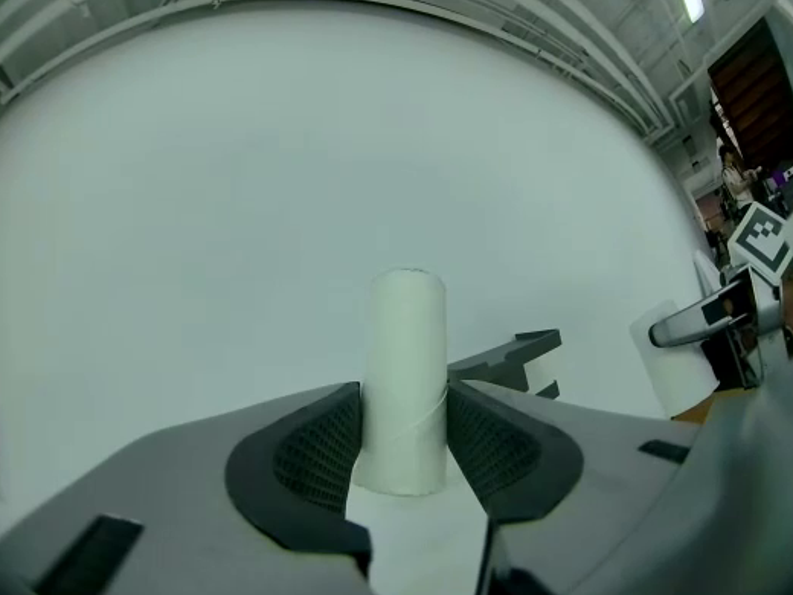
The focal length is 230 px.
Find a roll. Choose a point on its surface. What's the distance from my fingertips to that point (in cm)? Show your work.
Where the fingertips would meet: pixel (417, 376), depth: about 11.0 cm
Roll: pixel (406, 376), depth: about 10.8 cm
Forward = object depth - fingertip depth = 10.8 - 11.0 = -0.2 cm
Right of the fingertips: about -0.6 cm
Down from the fingertips: about -0.1 cm
Total distance = sqrt(forward^2 + right^2 + down^2) = sqrt((-0.2)^2 + (-0.6)^2 + (-0.1)^2) = 0.6 cm
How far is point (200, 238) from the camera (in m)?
0.272
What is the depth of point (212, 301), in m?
0.256
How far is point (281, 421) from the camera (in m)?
0.065
